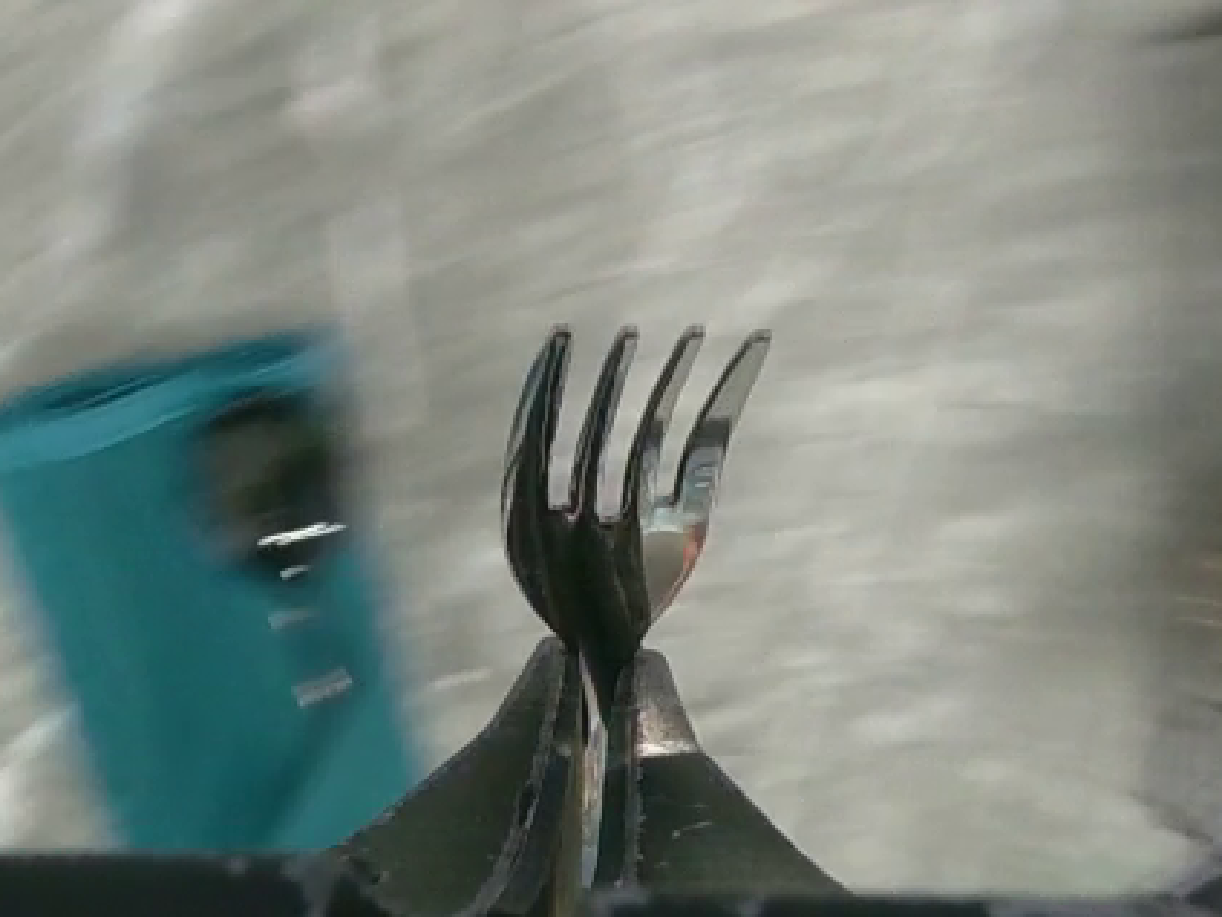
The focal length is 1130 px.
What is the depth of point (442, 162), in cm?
27.9
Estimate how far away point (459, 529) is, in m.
0.313
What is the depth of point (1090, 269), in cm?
41.9
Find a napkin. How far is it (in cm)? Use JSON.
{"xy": [200, 595], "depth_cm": 26.1}
